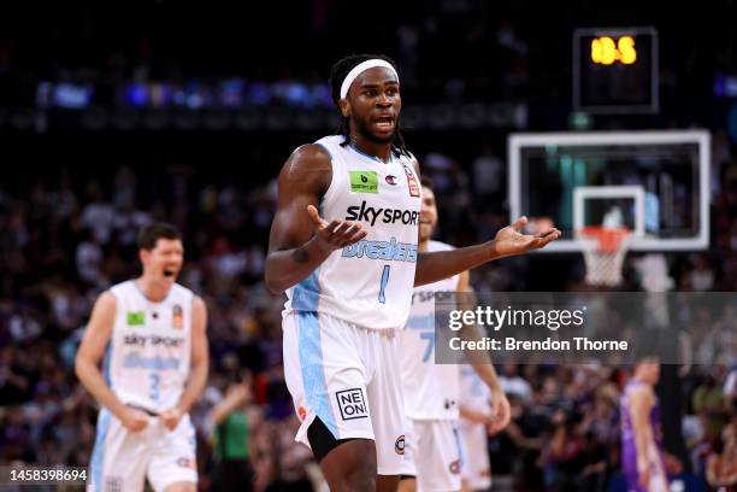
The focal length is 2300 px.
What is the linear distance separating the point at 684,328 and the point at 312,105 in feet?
85.0

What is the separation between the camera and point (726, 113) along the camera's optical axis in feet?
115

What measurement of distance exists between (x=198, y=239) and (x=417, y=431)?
23.3 metres

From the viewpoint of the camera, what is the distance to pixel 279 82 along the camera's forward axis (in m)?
41.0

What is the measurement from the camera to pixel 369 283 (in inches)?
421

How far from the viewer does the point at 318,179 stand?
10.4m

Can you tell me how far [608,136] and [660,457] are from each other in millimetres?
4965

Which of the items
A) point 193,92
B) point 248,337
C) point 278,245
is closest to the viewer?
point 278,245

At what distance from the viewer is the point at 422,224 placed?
15499 mm

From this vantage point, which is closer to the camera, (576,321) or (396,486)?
(396,486)

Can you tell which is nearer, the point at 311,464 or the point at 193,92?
the point at 311,464

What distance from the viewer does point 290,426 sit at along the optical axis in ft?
85.7

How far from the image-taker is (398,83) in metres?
10.8

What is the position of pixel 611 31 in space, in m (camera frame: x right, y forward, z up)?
(2.43, 22.95, 2.14)

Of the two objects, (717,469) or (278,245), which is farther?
(717,469)

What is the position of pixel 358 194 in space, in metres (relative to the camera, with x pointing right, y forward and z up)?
(-0.05, 10.58, 0.24)

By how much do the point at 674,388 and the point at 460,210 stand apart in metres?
17.1

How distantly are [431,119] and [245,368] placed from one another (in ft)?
39.3

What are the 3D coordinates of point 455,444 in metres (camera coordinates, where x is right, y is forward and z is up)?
(0.62, 16.21, -1.40)

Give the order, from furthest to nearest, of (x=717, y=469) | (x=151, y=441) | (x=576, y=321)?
(x=717, y=469) > (x=151, y=441) > (x=576, y=321)

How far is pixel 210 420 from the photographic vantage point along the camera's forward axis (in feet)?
93.5

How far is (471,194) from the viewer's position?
40.1 metres

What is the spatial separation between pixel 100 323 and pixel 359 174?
590 cm
